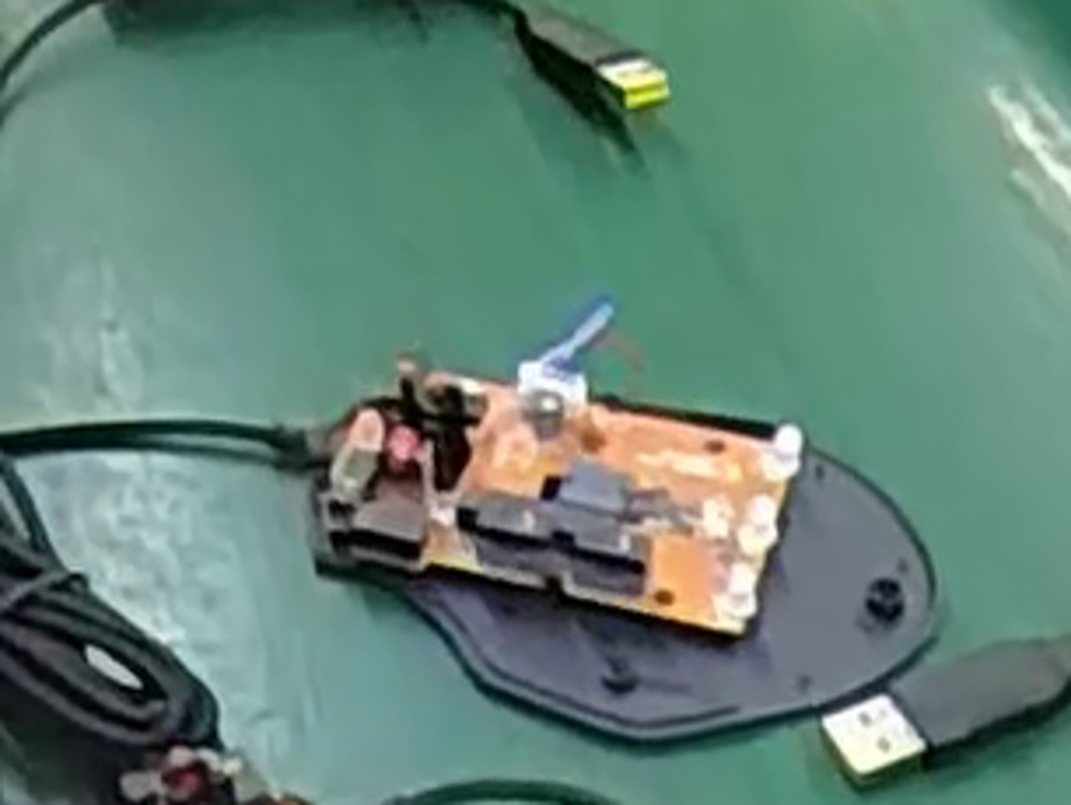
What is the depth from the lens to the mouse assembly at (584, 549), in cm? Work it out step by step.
Opposite edges: (400, 358), (862, 694)
Physical size parallel to the image plane ≈ 10.1 cm
Size in the image = √((862 − 400)² + (694 − 358)²) = 571 px
Focal length ≈ 2270 px
Depth = focal length × physical size ÷ size in the image = 2270 × 10.1 ÷ 571 = 40.2 cm
